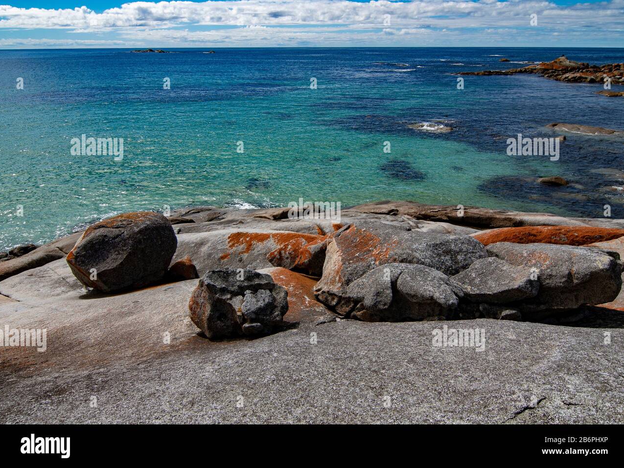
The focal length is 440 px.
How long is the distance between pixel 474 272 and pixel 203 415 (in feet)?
18.5

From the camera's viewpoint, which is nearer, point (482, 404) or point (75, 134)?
point (482, 404)

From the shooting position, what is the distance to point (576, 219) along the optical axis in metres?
18.6

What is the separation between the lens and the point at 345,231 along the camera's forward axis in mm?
10668

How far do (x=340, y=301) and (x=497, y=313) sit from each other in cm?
295

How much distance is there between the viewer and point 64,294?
477 inches

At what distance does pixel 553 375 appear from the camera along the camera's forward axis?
5859 mm

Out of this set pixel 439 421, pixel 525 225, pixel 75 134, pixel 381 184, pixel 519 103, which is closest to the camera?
pixel 439 421

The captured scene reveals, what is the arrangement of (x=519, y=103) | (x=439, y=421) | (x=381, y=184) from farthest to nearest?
(x=519, y=103)
(x=381, y=184)
(x=439, y=421)

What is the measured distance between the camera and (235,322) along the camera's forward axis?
8.14m

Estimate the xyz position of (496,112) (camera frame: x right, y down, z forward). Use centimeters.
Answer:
(2151, -1418, 5086)

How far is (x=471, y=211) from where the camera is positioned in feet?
66.3

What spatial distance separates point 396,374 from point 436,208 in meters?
16.2

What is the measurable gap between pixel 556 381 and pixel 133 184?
26612 mm

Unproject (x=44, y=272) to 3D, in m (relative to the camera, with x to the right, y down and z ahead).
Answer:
(-8.47, 1.23, 13.90)

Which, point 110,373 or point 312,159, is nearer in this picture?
point 110,373

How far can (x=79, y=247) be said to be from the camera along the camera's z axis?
446 inches

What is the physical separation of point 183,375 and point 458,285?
5.16m

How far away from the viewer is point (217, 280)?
8.42 meters

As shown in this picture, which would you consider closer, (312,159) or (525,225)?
(525,225)

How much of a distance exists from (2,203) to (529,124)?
44.8 meters

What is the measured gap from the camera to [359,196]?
25.6 m

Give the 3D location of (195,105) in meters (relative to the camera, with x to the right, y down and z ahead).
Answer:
(-15.15, -16.65, 56.95)
